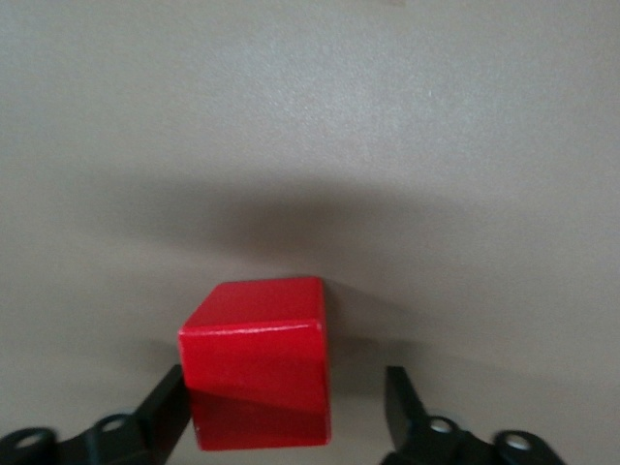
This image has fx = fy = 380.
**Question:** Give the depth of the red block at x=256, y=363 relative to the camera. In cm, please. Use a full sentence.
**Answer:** The z-distance from the camera to the red block at x=256, y=363 is 12.8 centimetres.

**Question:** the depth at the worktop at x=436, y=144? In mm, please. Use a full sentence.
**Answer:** The worktop at x=436, y=144 sits 156 millimetres from the camera.

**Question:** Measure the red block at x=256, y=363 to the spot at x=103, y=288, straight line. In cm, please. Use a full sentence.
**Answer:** The estimated distance from the spot at x=103, y=288 to the red block at x=256, y=363 is 9.2 centimetres.

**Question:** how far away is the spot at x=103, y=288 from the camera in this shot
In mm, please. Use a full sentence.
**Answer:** The spot at x=103, y=288 lies at roughly 173 millimetres from the camera.

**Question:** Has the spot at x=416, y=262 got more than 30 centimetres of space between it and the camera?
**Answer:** no

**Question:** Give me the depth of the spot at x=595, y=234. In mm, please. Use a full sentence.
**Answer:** The spot at x=595, y=234 sits 162 millimetres from the camera.

